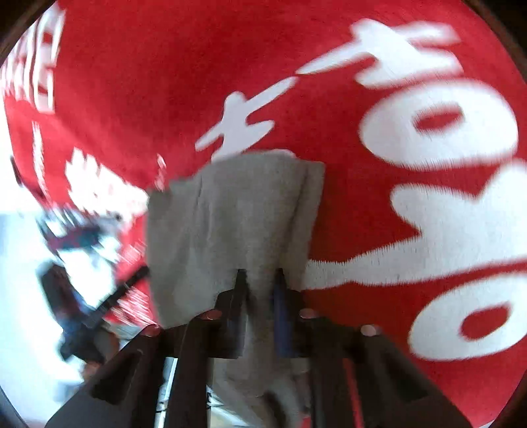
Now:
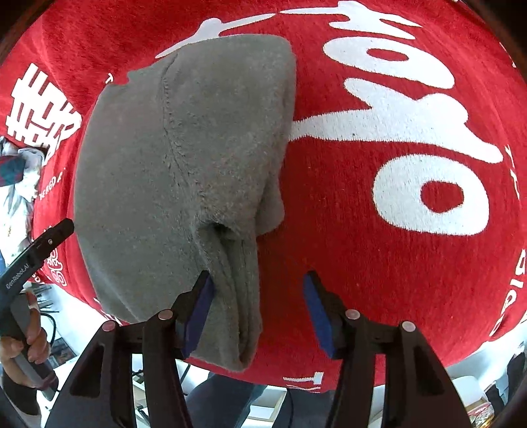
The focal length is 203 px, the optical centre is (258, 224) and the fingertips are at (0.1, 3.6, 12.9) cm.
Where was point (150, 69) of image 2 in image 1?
[185, 187]
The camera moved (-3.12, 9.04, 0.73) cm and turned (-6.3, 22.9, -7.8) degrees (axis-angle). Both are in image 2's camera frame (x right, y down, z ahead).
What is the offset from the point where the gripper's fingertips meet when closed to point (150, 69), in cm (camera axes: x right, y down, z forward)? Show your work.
Match in image 1: (185, 187)
Lens distortion: too large to triangulate
Depth ≈ 14.2 cm
Right of the camera ≈ -11.3 cm
Down from the camera ≈ -16.1 cm
Offset = (right, down, depth) − fingertips = (-11.3, -16.1, 14.2) − (0.1, 3.6, 12.9) = (-11.4, -19.7, 1.3) cm
Would closing now pinch that exact spot? no
